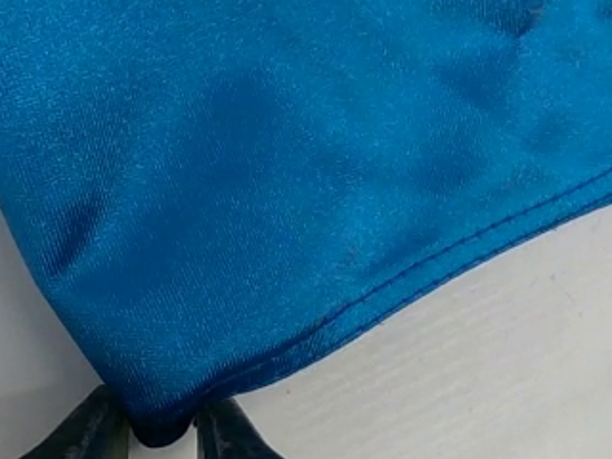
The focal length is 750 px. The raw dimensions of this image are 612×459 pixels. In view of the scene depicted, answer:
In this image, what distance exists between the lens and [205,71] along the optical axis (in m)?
0.13

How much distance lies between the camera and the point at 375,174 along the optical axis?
5.77 inches

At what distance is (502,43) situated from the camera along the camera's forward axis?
152 mm

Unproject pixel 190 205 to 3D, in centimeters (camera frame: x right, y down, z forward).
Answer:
(-2.1, -0.4, 13.3)

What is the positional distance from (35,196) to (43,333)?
0.093 feet

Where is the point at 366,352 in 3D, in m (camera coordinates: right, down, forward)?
(0.013, 0.028, 0.168)

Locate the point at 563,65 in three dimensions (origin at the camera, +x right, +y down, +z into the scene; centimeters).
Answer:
(4.9, -3.1, 16.0)

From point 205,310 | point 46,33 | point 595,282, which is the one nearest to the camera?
point 46,33

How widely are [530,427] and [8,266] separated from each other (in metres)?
0.14

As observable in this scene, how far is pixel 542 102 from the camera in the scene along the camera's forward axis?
0.16 meters

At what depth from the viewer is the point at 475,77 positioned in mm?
152

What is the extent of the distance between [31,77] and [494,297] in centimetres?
11.3

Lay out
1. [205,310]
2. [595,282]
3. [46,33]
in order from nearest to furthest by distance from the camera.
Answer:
[46,33] < [205,310] < [595,282]

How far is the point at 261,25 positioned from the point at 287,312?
0.173 ft

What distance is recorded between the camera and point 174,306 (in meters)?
0.14

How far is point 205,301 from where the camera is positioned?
0.14 metres

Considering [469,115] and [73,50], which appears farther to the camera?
[469,115]

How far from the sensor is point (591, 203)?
6.78 inches

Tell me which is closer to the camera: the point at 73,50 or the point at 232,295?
the point at 73,50

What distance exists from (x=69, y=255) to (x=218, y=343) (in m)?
0.03

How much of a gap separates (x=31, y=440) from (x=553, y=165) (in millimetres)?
120

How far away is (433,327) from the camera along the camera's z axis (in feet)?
0.57

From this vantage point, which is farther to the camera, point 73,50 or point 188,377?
point 188,377
